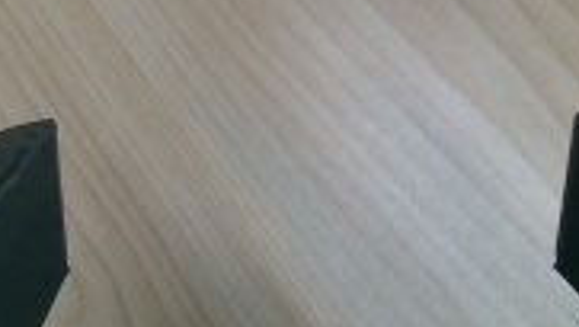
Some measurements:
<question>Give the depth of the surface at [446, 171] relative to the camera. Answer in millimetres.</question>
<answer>about 165 mm</answer>
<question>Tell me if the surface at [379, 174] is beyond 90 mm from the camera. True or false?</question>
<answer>true</answer>
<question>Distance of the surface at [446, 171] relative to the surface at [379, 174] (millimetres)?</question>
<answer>about 17 mm</answer>
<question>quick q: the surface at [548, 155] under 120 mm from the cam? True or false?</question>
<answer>false</answer>
